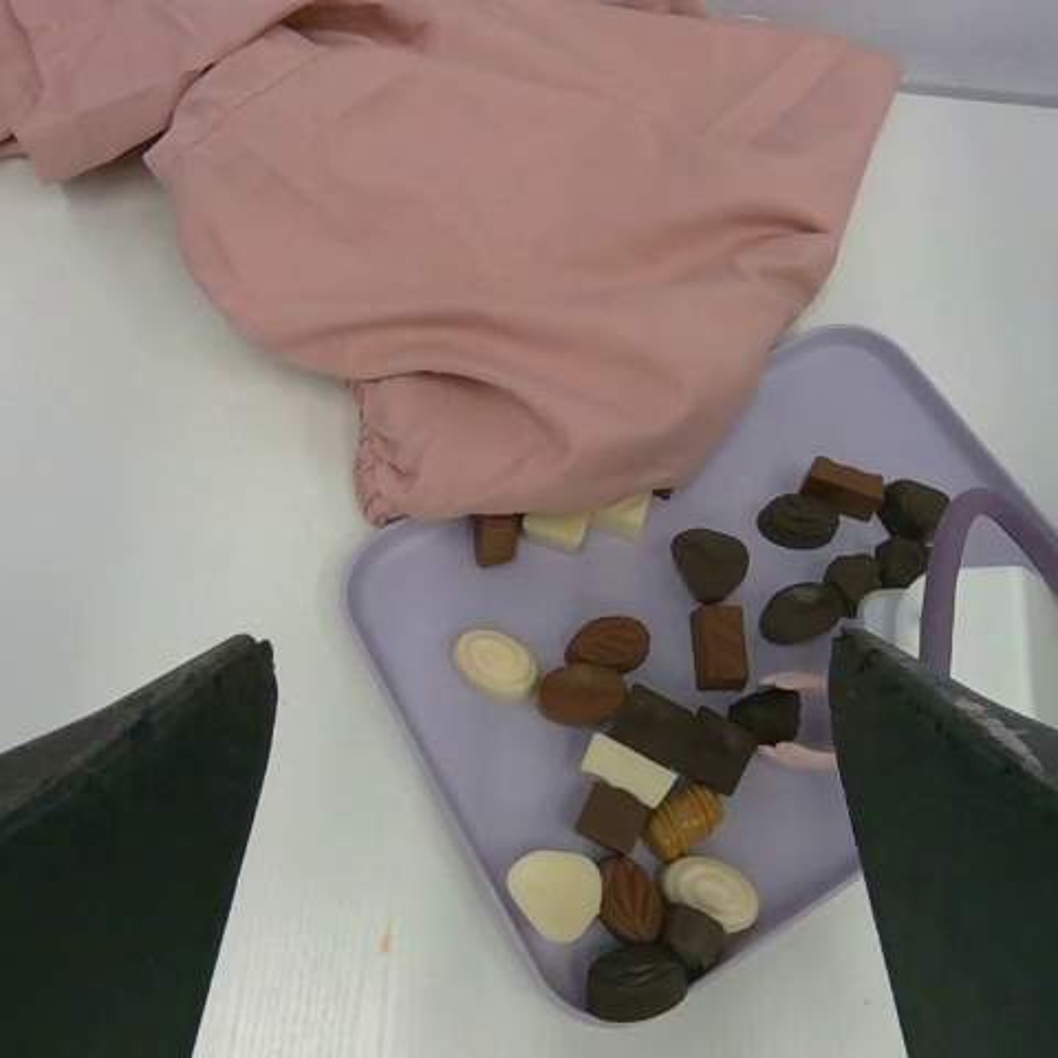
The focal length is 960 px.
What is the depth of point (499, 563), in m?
0.415
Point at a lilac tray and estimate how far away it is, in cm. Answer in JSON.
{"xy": [847, 406], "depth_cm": 47.7}
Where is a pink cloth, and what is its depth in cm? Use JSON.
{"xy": [510, 192], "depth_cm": 45.7}
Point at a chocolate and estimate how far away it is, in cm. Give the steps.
Pixel: (713, 556)
Opposite edges: (679, 574), (748, 551)
Apparent span = √((748 - 679)² + (574 - 551)²) = 73 px
True span ≈ 3.1 cm
Distance = focal length · true span / apparent span = 960 · 3.1 / 73 = 40.8 cm
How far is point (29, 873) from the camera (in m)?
0.079
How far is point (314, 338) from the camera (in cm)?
41.1
